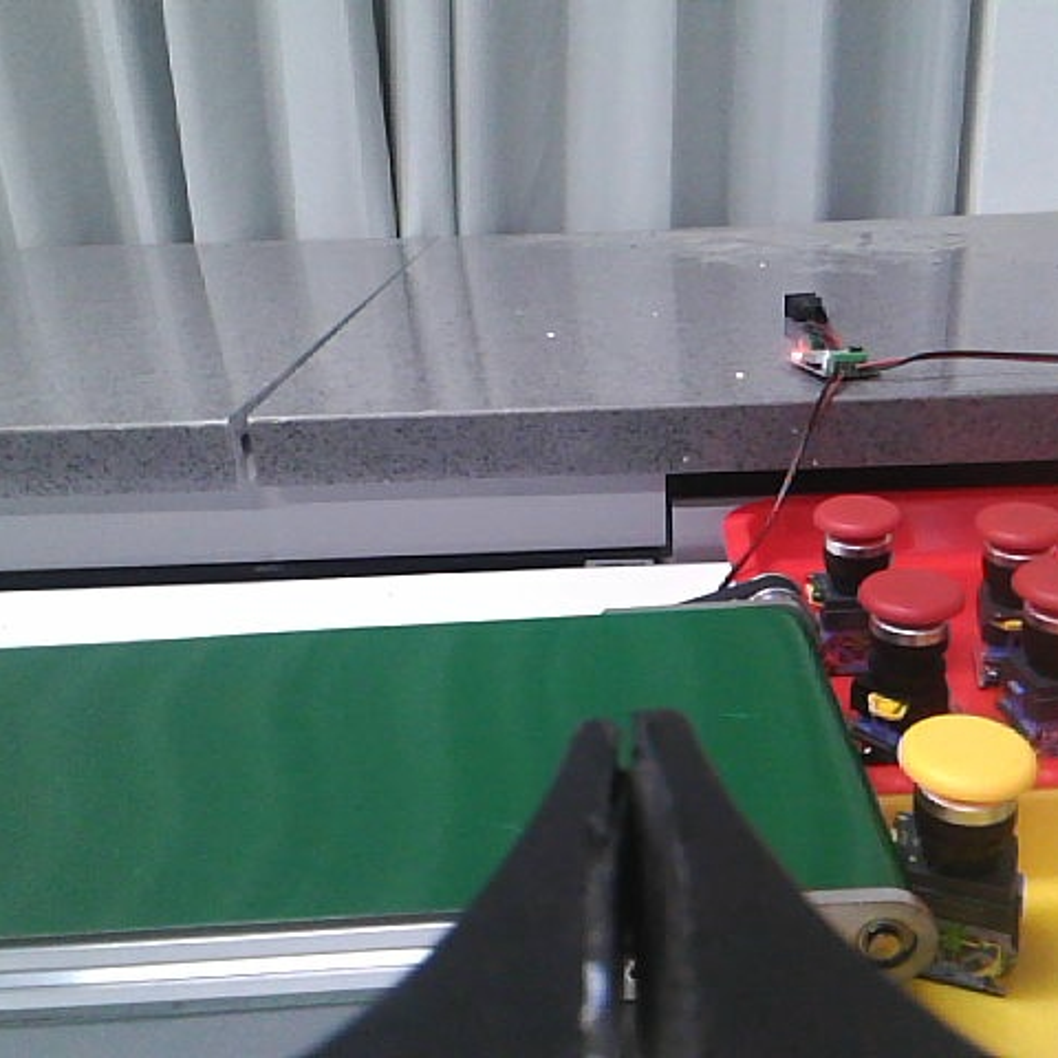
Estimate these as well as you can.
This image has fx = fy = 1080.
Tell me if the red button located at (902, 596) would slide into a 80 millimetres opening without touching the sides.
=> Yes.
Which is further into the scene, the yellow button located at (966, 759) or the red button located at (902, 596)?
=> The red button.
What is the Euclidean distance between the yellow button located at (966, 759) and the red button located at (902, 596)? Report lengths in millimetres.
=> Around 98 millimetres.
